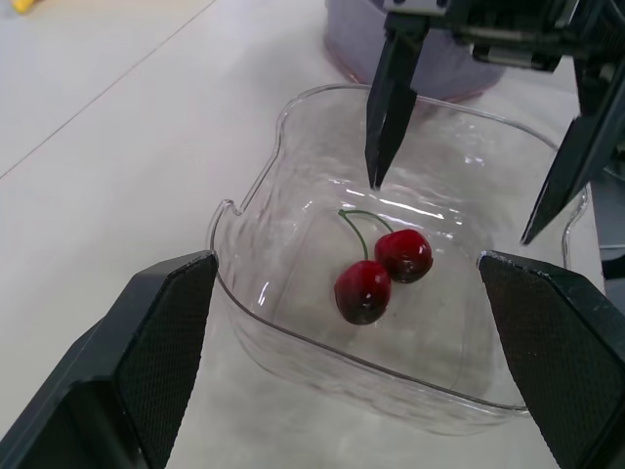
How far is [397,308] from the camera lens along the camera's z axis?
21.4 cm

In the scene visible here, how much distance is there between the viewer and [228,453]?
0.539 ft

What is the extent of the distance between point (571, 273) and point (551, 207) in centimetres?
8.9

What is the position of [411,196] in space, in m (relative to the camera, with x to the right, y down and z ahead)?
(0.068, -0.027, 0.265)

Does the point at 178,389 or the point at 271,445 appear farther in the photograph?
the point at 271,445

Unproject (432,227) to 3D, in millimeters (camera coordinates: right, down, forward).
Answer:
(78, -6, 252)

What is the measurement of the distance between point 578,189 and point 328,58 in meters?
0.28

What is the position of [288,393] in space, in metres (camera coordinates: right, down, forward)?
(-0.012, 0.074, 0.180)

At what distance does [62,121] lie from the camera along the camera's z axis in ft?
0.93

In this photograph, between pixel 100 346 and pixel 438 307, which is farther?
pixel 438 307

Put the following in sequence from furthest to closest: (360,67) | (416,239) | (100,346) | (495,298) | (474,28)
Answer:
(360,67) > (416,239) > (474,28) > (495,298) > (100,346)

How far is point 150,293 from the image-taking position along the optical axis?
0.226 ft

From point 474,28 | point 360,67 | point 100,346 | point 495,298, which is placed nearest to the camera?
point 100,346

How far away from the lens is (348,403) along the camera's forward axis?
0.589 feet

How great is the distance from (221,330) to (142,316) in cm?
13.4

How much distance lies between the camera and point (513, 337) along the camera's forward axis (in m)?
0.09

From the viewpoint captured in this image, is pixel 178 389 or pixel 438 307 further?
pixel 438 307

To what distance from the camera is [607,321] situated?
6.2 centimetres

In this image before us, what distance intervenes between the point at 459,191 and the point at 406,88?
4.62 inches

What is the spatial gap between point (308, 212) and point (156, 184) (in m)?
0.10

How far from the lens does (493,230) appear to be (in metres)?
0.26

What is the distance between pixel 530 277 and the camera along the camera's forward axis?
79 millimetres

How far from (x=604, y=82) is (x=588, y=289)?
0.11 m
